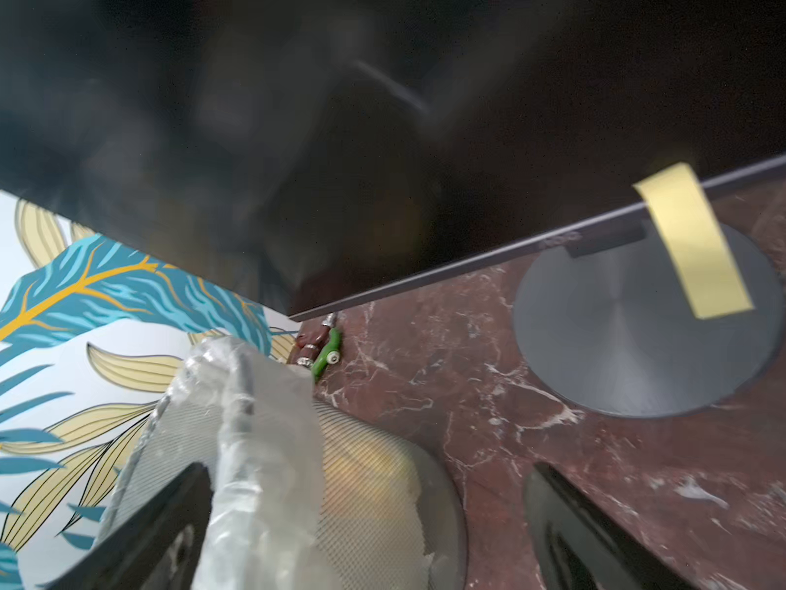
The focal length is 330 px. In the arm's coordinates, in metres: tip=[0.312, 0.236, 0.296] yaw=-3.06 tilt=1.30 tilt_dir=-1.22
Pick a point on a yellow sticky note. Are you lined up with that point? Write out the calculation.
Yellow sticky note: at (673, 193)
Where the gripper would land if lowered straight down: (627, 561)
Gap right in the picture ≈ 0.117 m
Gap up in the picture ≈ 0.117 m
Picture right, in the arm's axes = (cos(yaw), sin(yaw)) = (cos(-3.06), sin(-3.06)) = (-0.997, -0.082)
Picture up, in the arm's axes = (-sin(yaw), cos(yaw)) = (0.082, -0.997)
Move = gap right * picture right + gap up * picture up = 0.117 * (-0.997, -0.082) + 0.117 * (0.082, -0.997) = (-0.107, -0.126) m
Goal = tip + move = (0.312, 0.236) + (-0.107, -0.126) = (0.205, 0.110) m
Distance to move = sqrt((-0.107)^2 + (-0.126)^2) = 0.165 m
Lined up (within 0.02 m)? 0.165 >= 0.02, so no
